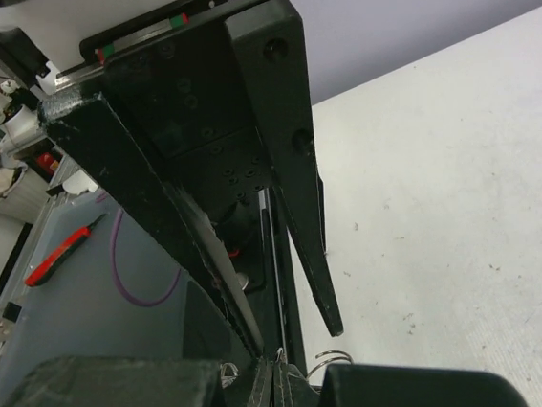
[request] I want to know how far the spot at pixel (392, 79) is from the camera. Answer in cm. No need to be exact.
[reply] roughly 61cm
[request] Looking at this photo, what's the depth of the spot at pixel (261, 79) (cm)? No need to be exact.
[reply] roughly 11cm
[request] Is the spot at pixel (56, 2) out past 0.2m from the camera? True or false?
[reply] false
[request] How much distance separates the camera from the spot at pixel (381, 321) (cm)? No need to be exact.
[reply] roughly 39cm
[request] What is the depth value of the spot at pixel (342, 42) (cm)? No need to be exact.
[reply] roughly 67cm
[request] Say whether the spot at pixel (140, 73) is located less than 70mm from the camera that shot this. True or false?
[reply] false
